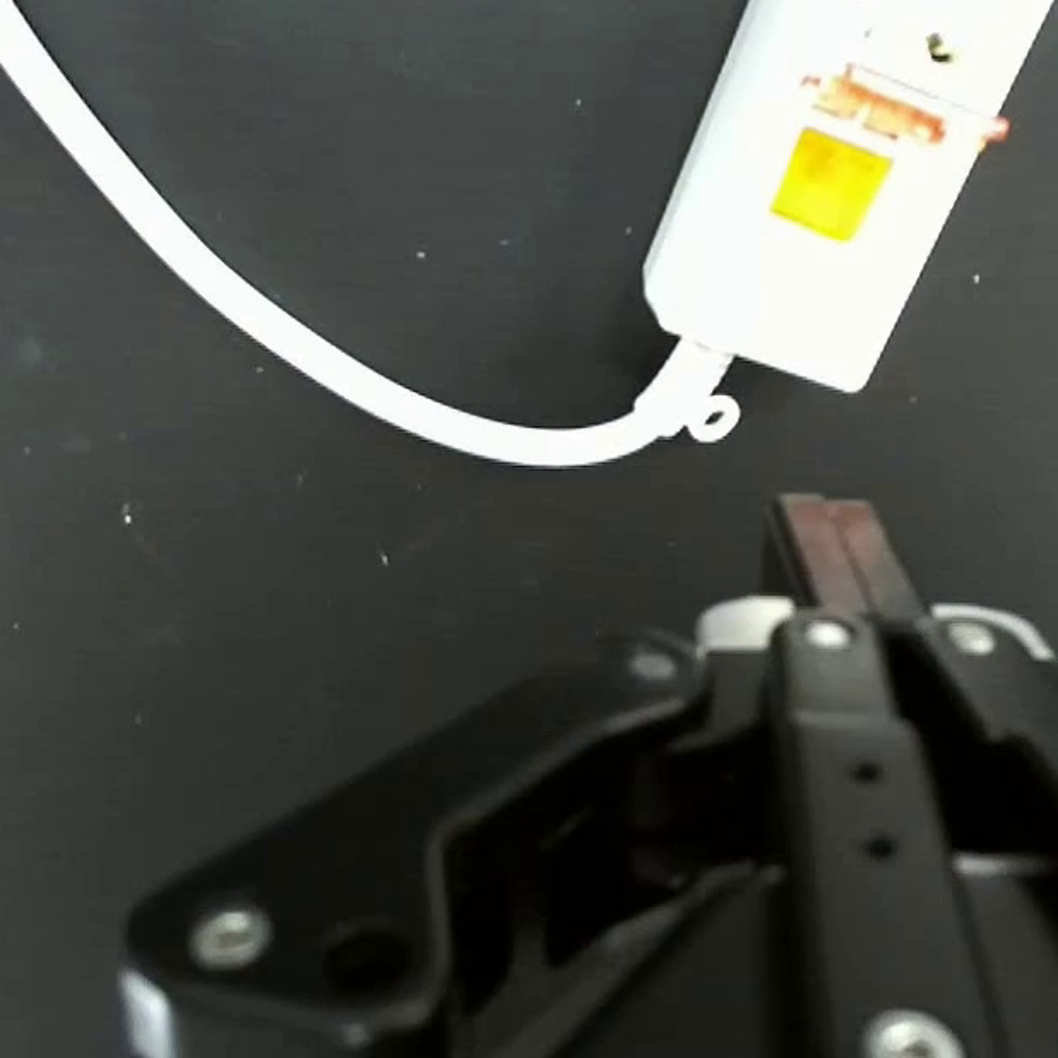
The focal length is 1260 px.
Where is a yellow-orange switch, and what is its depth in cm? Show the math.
Pixel: (832, 180)
Opposite edges: (814, 231), (849, 142)
Size in pixels = sqrt((849 - 814)^2 + (231 - 142)^2) = 96 px
Actual size: about 1.9 cm
Distance = focal length * actual size / size in pixels = 1260 * 1.9 / 96 = 24.9 cm
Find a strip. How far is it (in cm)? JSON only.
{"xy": [769, 221], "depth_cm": 26.1}
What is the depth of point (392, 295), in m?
0.301
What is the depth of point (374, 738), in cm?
35.4
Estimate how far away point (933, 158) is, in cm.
25.7
